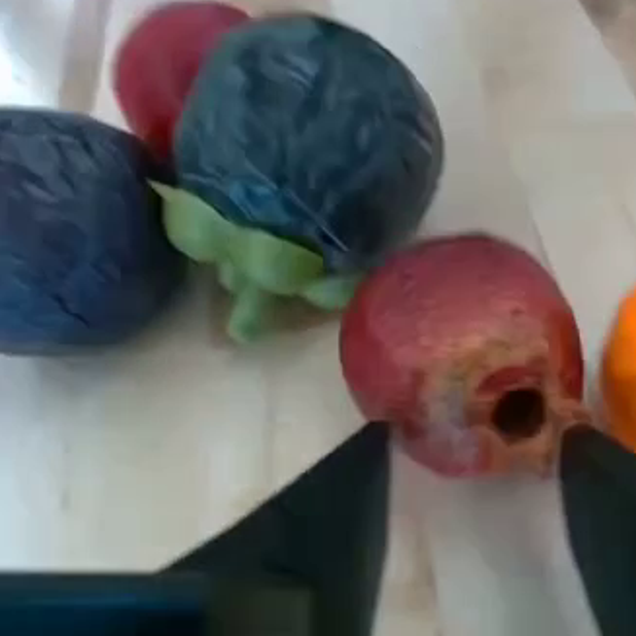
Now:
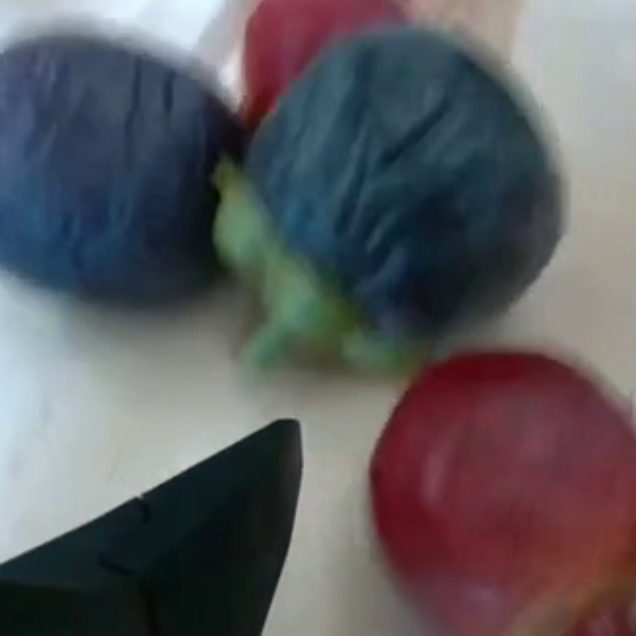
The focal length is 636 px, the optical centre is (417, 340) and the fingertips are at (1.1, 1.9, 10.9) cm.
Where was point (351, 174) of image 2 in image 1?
[274, 145]
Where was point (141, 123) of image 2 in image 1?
[71, 164]
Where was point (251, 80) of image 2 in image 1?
[140, 109]
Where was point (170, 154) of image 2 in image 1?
[107, 182]
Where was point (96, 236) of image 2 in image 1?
[72, 271]
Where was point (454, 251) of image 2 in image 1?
[371, 182]
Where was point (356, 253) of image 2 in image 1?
[300, 204]
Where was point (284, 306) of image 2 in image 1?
[253, 268]
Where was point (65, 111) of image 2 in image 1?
[5, 174]
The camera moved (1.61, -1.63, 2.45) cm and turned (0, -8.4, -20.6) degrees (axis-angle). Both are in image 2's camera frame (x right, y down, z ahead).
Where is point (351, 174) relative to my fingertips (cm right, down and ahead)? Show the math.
Same point in image 1: (274, 145)
Lens distortion: small
With the camera's turn undone = (274, 145) rotated by (0, 8.4, 20.6) degrees = (444, 127)
Disparity in x = 444 - 351 = 93 px
Pixels from centre = 444 - 417 = 27 px
Depth = (focal length * move right - pixels from centre * move ahead) / disparity = (636 * 1.61 - 27 * 2.45) / 93 = (1023.96 - 66.15) / 93 = 957.81 / 93 = 10.3 cm
Right of the camera = (x - centre x) * depth / focal length = (351 - 417) * 10.3 / 636 = -1.1 cm
Down from the camera = (y - centre y) * depth / focal length = (174 - 340) * 10.3 / 636 = -2.7 cm
Offset = (right, down, depth) - fingertips = (-1.1, -2.7, 10.3) - (1.1, 1.9, 10.9) = (-2.2, -4.6, -0.6) cm
If I closed now, would that point be between the fingertips? no
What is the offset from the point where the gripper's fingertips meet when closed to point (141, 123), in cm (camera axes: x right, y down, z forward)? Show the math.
Same point in image 1: (71, 164)
Lens distortion: small
With the camera's turn undone = (71, 164) rotated by (0, 8.4, 20.6) degrees = (259, 86)
Disparity in x = 259 - 141 = 118 px
Pixels from centre = 259 - 417 = -158 px
Depth = (focal length * move right - pixels from centre * move ahead) / disparity = (636 * 1.61 - (-158) * 2.45) / 118 = (1023.96 - (-387.1)) / 118 = 1411.06 / 118 = 12.0 cm
Right of the camera = (x - centre x) * depth / focal length = (141 - 417) * 12.0 / 636 = -5.2 cm
Down from the camera = (y - centre y) * depth / focal length = (123 - 340) * 12.0 / 636 = -4.1 cm
Offset = (right, down, depth) - fingertips = (-5.2, -4.1, 12.0) - (1.1, 1.9, 10.9) = (-6.3, -6.0, 1.1) cm
If I closed now, would that point be between the fingertips? no
